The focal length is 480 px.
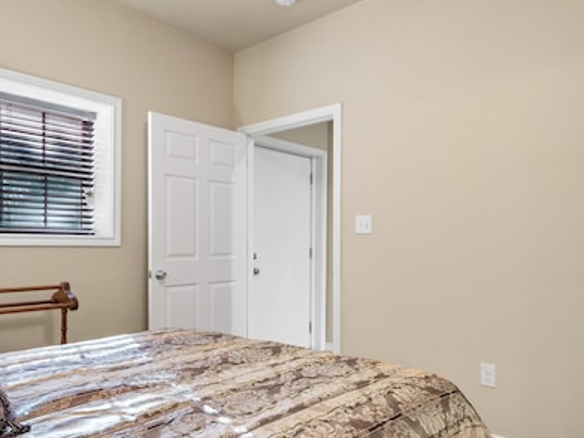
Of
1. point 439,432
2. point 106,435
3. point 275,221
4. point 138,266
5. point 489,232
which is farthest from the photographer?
point 275,221

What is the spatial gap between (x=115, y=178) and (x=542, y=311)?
271 cm

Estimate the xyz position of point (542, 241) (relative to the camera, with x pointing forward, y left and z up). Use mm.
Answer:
(2516, -1284, -121)

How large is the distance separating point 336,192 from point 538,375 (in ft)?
5.46

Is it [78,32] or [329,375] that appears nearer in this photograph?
[329,375]

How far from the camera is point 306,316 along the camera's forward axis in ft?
15.9

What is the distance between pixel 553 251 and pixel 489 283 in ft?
1.18

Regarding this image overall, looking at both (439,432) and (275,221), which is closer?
(439,432)

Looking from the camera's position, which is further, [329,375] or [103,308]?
[103,308]

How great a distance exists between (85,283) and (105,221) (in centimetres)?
44

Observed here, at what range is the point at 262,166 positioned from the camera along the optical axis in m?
4.42

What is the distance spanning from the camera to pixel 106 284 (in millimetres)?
3182

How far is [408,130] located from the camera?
10.1 feet

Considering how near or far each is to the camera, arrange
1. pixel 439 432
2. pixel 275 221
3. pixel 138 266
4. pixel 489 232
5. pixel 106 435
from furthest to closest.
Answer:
pixel 275 221, pixel 138 266, pixel 489 232, pixel 439 432, pixel 106 435

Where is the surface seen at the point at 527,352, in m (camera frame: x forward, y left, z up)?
(2.52, -1.23, -0.70)

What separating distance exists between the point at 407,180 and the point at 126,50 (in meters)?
2.11

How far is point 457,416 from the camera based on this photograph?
143 centimetres

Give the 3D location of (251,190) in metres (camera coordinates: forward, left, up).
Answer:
(3.97, 0.34, 0.23)

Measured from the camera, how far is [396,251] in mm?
3061

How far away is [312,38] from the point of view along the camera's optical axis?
11.8 ft

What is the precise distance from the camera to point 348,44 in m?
3.39

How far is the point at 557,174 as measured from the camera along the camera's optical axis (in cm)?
249

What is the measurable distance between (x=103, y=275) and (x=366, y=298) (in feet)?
5.83
